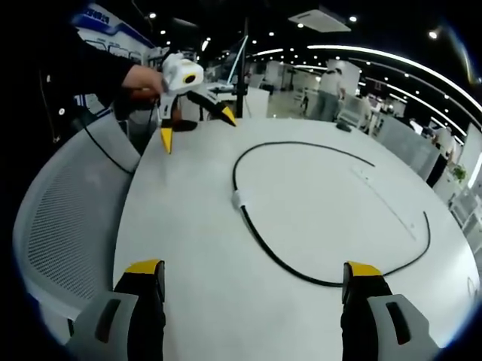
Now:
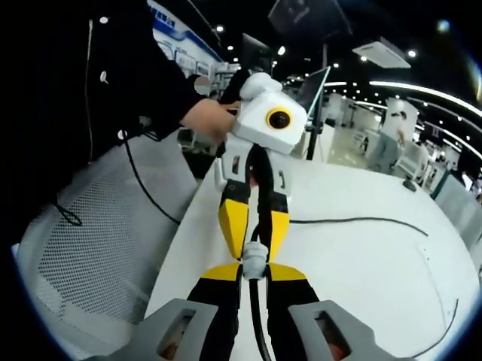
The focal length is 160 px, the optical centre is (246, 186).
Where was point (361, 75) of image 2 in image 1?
[298, 41]
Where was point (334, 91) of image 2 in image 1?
[271, 58]
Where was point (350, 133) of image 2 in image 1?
[290, 95]
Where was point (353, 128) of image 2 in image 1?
[293, 90]
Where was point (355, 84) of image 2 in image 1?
[292, 50]
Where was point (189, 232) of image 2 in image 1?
[137, 187]
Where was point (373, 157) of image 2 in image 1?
[313, 113]
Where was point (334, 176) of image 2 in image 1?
[260, 126]
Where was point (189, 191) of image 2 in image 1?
[134, 161]
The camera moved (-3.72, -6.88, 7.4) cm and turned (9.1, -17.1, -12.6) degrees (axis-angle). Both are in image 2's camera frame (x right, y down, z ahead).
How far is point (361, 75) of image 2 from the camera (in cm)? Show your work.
In image 1: (298, 41)
Lens distortion: too large to triangulate
Estimated depth ≈ 289.8 cm
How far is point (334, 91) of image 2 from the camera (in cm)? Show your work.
In image 1: (271, 58)
Lens distortion: too large to triangulate
Estimated depth ≈ 412.7 cm
